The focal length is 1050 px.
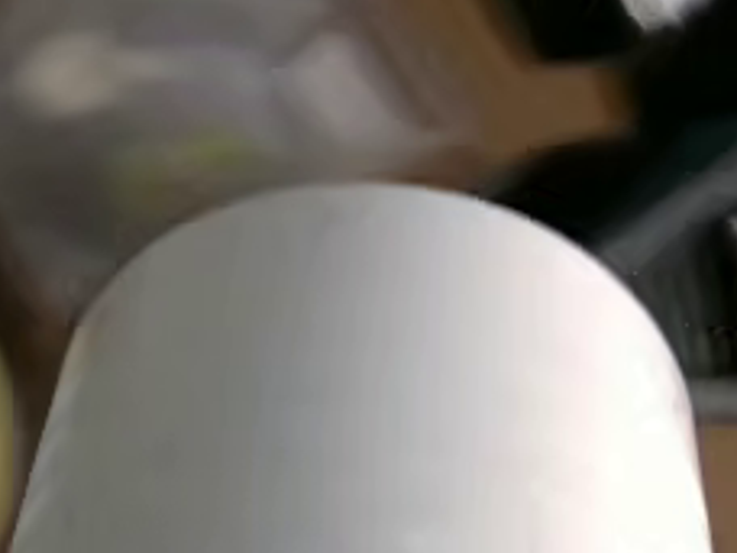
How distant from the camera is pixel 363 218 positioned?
3.81 inches

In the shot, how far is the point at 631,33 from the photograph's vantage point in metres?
0.242

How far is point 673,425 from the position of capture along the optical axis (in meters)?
0.102

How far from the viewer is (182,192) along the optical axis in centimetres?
54.6

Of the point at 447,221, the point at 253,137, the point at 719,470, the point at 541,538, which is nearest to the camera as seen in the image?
the point at 541,538

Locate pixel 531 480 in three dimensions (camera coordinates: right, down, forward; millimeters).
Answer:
(13, 16, 82)

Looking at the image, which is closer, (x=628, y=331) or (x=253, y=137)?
(x=628, y=331)

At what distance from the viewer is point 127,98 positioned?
1.806 feet

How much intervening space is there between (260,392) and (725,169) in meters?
0.150

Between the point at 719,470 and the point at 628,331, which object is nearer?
the point at 628,331

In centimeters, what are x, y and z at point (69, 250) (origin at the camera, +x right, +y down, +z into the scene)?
(-13.9, -1.1, 48.5)

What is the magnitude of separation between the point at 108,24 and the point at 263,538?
497mm

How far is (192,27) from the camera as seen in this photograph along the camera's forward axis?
602 mm

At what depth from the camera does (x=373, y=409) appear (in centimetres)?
8.2

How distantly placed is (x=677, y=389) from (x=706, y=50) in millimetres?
154

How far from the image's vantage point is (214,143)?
0.606 m

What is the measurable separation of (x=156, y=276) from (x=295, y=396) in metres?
0.023

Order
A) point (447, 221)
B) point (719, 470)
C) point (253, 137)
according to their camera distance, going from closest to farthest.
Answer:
point (447, 221) < point (253, 137) < point (719, 470)

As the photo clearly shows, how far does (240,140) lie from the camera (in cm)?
64.3

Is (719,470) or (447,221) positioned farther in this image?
(719,470)

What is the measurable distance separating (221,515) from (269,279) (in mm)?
23

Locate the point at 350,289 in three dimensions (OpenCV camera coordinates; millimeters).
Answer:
(-2, 1, 90)

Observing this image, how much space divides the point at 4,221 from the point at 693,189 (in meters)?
0.345
